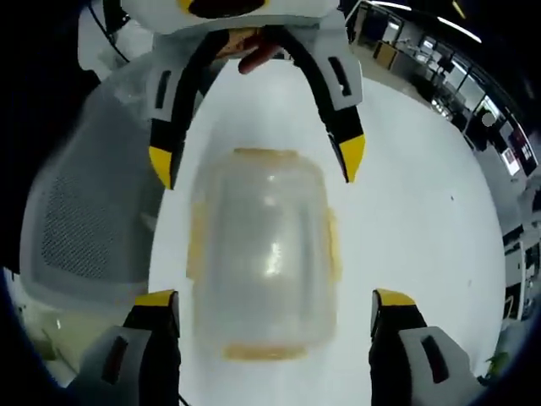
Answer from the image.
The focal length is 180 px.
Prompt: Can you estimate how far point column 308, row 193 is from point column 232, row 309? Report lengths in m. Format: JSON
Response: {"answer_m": 0.173}

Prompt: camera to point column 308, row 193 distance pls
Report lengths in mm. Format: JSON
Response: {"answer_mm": 237}

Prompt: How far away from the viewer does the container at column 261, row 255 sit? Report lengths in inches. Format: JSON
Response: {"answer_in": 7.9}

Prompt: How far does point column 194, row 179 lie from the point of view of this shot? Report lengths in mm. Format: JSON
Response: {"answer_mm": 233}

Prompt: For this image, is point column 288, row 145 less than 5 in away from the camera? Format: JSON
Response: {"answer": false}

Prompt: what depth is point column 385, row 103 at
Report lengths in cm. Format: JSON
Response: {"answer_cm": 39.1}

